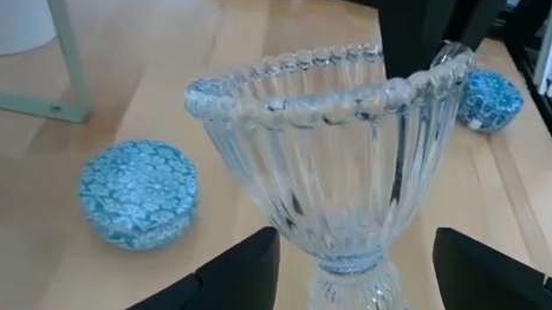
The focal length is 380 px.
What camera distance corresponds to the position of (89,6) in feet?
1.253

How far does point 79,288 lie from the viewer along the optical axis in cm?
21.8

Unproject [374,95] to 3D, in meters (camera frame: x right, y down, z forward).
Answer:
(0.017, -0.011, 0.067)

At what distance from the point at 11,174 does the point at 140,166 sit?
0.300 feet

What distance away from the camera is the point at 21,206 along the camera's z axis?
244mm

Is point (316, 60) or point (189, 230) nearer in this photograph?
point (316, 60)

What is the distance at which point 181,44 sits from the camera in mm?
371

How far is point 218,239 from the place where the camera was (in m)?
0.249

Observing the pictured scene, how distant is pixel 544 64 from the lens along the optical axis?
44.0cm

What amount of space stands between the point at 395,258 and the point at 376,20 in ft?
1.051

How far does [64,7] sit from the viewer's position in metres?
0.236

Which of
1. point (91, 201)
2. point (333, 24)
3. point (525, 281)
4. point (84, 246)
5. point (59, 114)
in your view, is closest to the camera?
point (525, 281)

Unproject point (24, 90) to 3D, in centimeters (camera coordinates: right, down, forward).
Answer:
(-18.2, -4.6, 30.3)

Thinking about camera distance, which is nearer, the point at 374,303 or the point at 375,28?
the point at 374,303

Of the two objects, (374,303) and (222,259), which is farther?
(374,303)

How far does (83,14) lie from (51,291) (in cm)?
25.9

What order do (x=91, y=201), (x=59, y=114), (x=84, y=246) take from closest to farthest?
(x=91, y=201)
(x=84, y=246)
(x=59, y=114)

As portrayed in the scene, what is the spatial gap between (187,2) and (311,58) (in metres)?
0.331

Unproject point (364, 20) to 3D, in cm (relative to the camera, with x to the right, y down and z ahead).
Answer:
(10.9, -16.3, 46.6)

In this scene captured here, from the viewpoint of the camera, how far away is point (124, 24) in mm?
374

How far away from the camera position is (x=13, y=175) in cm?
25.6

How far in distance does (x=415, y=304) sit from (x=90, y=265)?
0.201 metres
